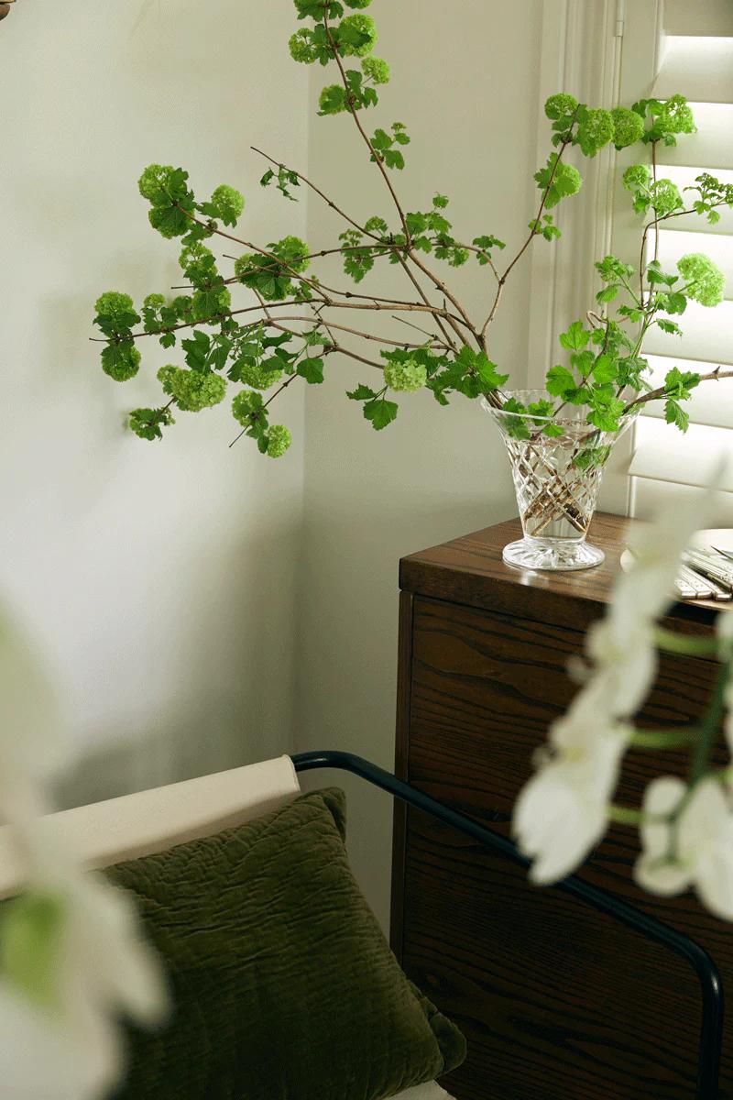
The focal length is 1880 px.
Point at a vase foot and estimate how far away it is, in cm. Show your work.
Location: (552, 555)
Endpoints: (502, 554), (605, 555)
Apparent size = √((605 - 502)² + (555 - 554)²) = 103 px
Real size ≈ 13.6 cm
Depth = focal length · real size / apparent size = 1880 · 13.6 / 103 = 248.2 cm
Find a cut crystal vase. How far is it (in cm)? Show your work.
Location: (554, 479)
Endpoints: (543, 390), (561, 567)
Apparent size = √((561 - 543)² + (567 - 390)²) = 178 px
Real size ≈ 23.5 cm
Depth = focal length · real size / apparent size = 1880 · 23.5 / 178 = 248.2 cm
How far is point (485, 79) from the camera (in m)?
2.78
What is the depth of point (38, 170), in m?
2.55
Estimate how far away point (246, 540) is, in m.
3.08
